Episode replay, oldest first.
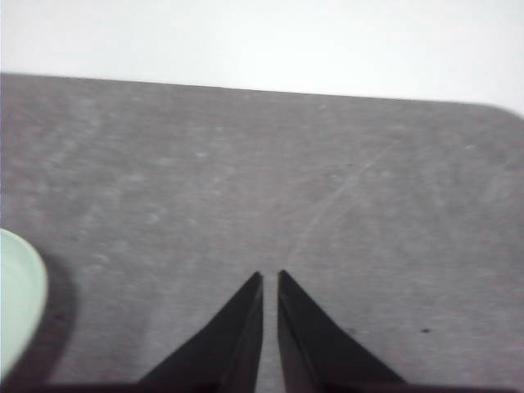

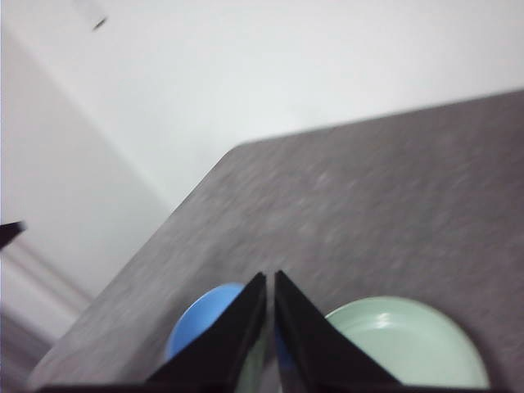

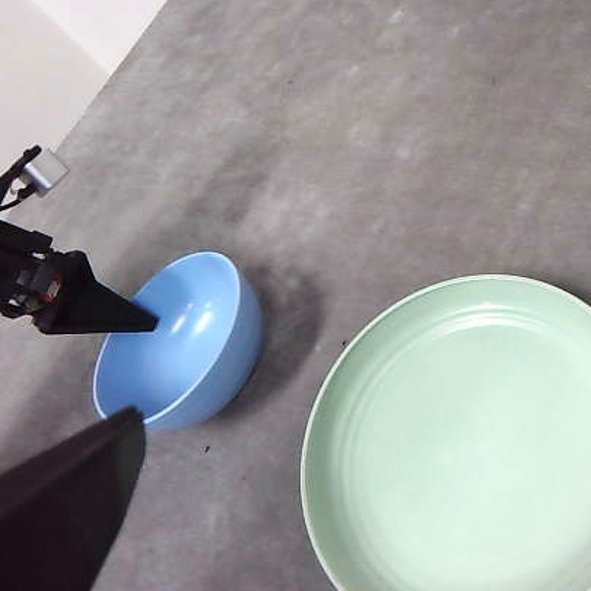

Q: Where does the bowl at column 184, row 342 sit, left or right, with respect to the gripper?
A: left
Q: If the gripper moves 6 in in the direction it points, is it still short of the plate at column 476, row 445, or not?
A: yes
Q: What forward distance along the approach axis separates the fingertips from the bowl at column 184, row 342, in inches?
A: 13.7
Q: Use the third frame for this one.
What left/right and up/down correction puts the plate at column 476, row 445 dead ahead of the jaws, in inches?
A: right by 2.0 / down by 6.0
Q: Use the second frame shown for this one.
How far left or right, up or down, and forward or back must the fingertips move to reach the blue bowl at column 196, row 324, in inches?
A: left by 4.0 / down by 11.5 / forward by 12.7
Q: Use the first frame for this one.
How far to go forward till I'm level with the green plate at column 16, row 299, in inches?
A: 4.0
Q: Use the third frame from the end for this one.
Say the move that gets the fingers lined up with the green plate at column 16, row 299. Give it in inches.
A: left by 6.7 / down by 3.3
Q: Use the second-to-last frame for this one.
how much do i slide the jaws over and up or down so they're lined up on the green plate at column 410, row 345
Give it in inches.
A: right by 5.8 / down by 8.3
